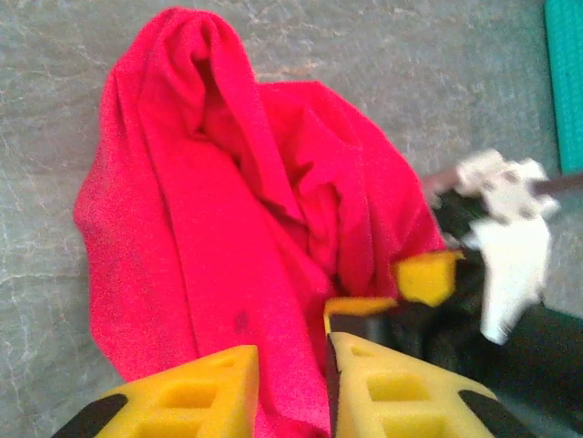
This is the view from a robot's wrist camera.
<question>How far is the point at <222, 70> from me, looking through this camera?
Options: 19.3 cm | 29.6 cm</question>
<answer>19.3 cm</answer>
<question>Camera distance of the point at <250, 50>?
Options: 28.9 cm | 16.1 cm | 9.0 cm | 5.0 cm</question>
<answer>28.9 cm</answer>
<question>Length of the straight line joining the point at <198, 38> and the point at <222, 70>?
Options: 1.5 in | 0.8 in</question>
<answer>0.8 in</answer>
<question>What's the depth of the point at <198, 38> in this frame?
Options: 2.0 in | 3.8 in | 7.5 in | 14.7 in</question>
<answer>7.5 in</answer>
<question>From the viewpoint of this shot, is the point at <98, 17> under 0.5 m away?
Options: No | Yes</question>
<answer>Yes</answer>
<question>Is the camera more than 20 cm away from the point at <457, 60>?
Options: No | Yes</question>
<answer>Yes</answer>
